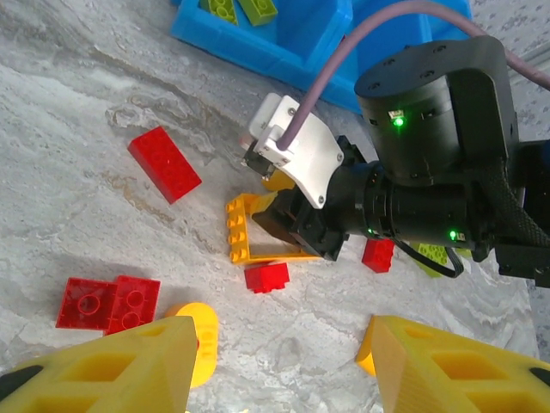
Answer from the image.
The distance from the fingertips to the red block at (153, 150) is 24.5 centimeters.
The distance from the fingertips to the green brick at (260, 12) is 41.6 centimeters.
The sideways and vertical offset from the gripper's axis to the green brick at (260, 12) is 2.8 centimeters to the left and 10.9 centimeters up.
